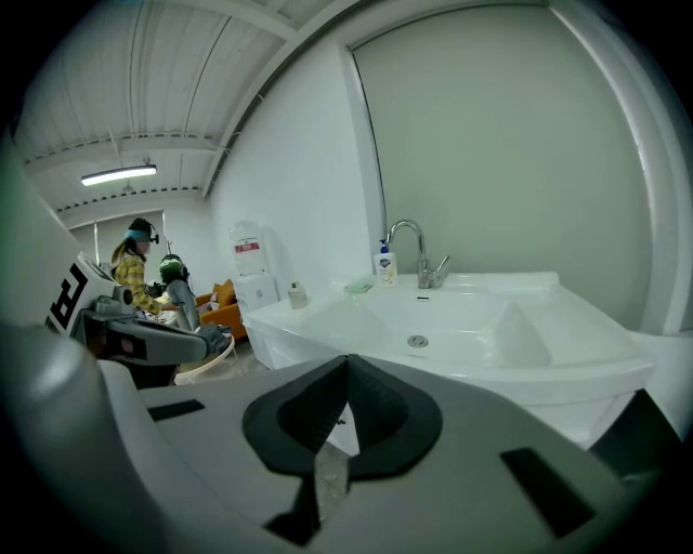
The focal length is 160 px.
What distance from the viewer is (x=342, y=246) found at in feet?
2.87

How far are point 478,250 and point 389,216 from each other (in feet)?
1.55

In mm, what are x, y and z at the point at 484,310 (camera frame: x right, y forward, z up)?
(443, 434, -110)

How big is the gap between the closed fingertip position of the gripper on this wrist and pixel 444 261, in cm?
54.3

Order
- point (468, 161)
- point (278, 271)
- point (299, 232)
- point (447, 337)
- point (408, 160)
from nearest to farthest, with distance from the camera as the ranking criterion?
point (447, 337)
point (468, 161)
point (408, 160)
point (299, 232)
point (278, 271)

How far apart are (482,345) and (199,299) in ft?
12.30

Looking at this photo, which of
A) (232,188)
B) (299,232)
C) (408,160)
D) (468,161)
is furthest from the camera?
(232,188)

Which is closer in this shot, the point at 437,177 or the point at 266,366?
the point at 437,177

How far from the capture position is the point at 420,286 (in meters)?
0.61

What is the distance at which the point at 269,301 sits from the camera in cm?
137.1

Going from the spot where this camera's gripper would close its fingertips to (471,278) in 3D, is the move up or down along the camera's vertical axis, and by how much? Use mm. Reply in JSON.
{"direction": "up", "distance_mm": 44}

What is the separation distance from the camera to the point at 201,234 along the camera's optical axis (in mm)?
3000

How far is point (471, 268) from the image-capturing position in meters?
0.65

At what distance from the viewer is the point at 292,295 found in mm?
607

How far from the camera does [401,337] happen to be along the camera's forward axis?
551 millimetres

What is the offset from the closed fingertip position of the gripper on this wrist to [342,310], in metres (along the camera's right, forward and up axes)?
(-0.015, 0.544, -0.084)

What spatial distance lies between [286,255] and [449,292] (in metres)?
1.13

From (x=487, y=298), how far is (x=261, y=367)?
1.85 m

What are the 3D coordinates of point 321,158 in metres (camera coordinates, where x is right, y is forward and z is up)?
(-0.160, 0.835, 0.696)

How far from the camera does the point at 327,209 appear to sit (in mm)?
887

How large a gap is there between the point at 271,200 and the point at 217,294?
79.49 inches

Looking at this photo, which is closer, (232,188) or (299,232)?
(299,232)

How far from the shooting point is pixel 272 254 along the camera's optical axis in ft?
4.53

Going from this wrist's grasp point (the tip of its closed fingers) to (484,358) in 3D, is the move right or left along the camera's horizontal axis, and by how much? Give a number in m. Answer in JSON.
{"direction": "right", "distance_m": 0.391}

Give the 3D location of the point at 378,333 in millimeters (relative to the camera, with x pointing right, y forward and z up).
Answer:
(115, 595, -219)

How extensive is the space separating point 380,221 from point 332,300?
489 mm

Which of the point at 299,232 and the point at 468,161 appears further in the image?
the point at 299,232
